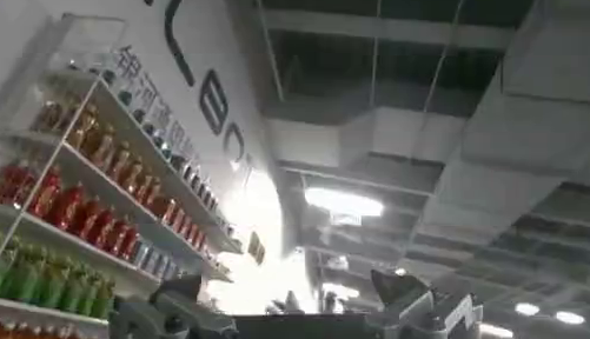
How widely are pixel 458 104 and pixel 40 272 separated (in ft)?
13.47

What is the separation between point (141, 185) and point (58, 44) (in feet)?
2.67

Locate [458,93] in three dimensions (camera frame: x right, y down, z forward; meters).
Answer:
(1.769, -0.818, 4.373)

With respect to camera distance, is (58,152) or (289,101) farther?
(289,101)

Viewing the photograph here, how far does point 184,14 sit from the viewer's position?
2.82 m

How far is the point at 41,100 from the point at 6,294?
0.84 meters

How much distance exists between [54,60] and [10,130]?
0.41 meters

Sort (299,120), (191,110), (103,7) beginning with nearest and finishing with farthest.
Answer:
(103,7), (191,110), (299,120)

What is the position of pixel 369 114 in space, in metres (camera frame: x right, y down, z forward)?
(0.863, -0.637, 4.682)

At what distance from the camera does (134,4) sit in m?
2.29

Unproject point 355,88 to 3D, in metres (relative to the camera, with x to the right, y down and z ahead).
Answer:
(0.719, -0.971, 4.831)

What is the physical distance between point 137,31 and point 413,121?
10.623ft

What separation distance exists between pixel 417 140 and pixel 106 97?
3950 mm

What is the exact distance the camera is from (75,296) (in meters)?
1.74

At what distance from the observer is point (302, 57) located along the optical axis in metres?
4.90

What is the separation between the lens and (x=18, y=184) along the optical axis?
145.5 centimetres

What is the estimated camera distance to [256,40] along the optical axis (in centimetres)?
432.3

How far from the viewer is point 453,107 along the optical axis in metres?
4.30

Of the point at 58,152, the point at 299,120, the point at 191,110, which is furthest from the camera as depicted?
the point at 299,120

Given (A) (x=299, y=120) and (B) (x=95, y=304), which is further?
(A) (x=299, y=120)

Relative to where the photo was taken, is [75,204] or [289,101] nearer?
[75,204]

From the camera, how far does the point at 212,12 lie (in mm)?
3251

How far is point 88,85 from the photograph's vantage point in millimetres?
1630
